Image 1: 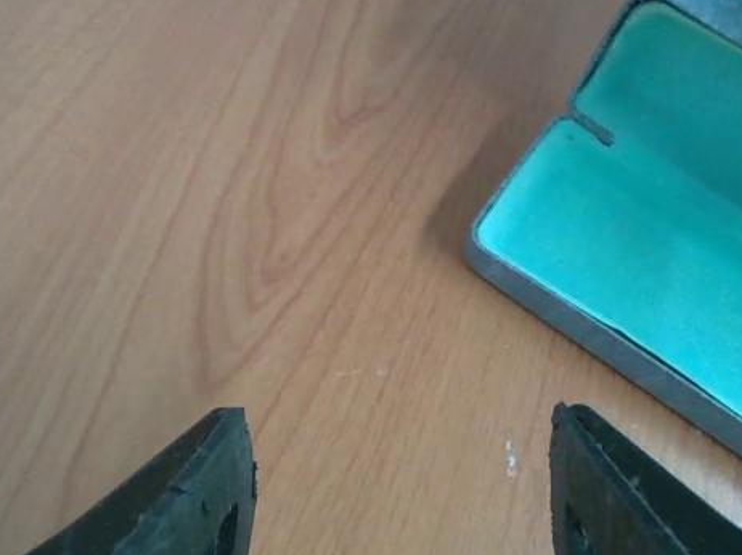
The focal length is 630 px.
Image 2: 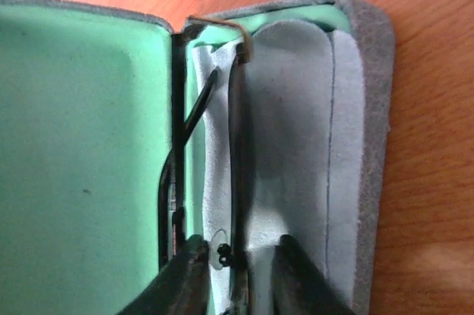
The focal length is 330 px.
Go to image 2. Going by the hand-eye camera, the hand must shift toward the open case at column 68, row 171 up.
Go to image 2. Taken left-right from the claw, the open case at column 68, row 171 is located 0.051 metres left.
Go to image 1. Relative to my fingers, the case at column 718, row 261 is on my right.
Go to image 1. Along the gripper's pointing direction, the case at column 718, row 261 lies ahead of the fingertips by 0.118 metres.
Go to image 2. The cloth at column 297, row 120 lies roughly 0.042 metres from the fingertips.
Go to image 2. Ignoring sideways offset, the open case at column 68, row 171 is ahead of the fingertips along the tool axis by 0.010 metres.
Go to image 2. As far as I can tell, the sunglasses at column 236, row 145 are 0.094 metres from the camera.
